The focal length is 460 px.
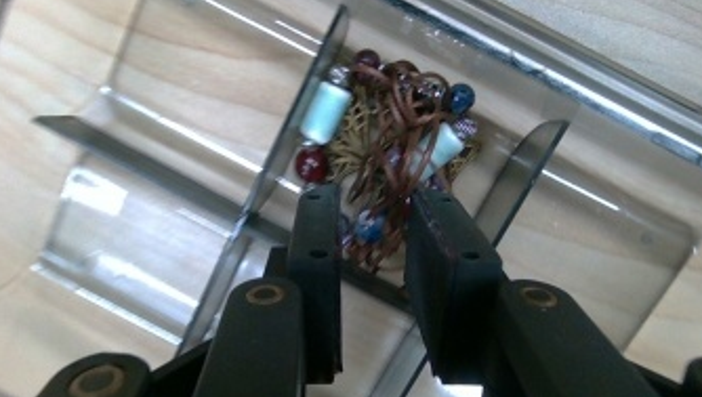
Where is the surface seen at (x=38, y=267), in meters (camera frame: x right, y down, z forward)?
(-0.105, 0.023, 0.149)

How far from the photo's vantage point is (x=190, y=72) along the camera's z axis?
0.136m

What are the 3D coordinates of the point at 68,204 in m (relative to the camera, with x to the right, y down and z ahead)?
(-0.092, 0.002, 0.145)

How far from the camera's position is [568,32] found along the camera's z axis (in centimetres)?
12.9

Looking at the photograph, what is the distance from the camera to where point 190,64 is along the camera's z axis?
0.136 meters

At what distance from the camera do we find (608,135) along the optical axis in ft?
0.431

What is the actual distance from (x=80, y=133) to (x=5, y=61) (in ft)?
0.111

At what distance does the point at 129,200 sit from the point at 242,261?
0.136ft

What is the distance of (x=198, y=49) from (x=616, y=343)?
6.10 inches

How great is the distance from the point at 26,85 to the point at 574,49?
6.50 inches

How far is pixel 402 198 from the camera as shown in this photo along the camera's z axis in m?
0.117

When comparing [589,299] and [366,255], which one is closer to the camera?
[366,255]

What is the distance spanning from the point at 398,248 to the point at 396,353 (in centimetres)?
4.5

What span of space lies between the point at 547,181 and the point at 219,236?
100 millimetres

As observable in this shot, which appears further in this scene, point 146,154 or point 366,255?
point 146,154

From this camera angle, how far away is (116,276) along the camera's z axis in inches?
5.83

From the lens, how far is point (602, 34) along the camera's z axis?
0.422 feet

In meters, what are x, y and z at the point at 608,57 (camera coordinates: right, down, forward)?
(0.072, -0.039, 0.130)

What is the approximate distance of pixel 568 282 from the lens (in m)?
0.139

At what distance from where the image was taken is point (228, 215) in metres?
0.142
